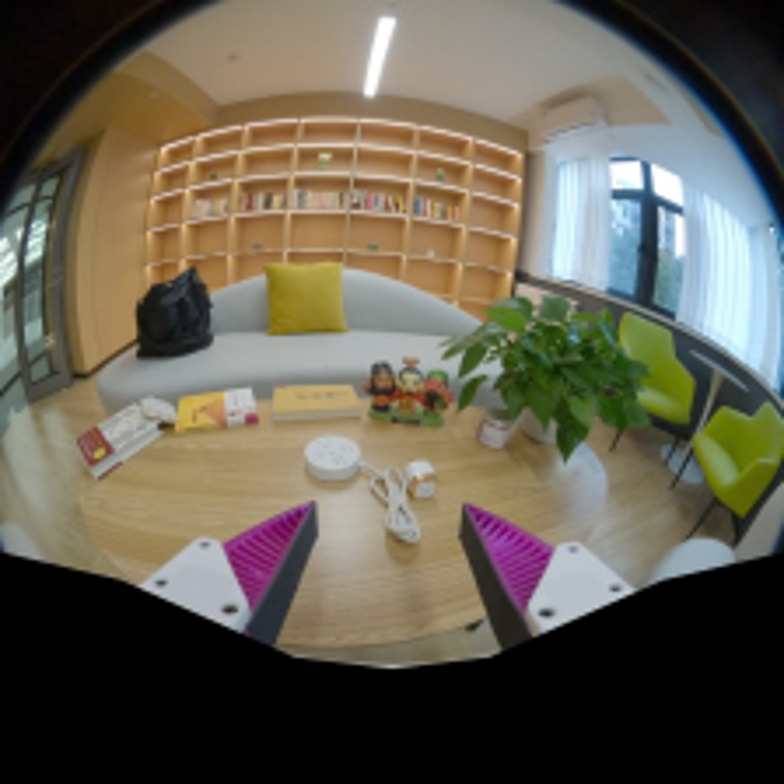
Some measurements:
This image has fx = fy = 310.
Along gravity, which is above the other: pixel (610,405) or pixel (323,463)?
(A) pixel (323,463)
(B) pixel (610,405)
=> (B) pixel (610,405)
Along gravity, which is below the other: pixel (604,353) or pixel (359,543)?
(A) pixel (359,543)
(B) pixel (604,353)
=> (A) pixel (359,543)
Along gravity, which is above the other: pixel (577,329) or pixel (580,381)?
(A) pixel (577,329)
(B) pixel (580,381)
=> (A) pixel (577,329)
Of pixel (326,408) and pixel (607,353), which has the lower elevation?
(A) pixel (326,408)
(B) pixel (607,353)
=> (A) pixel (326,408)
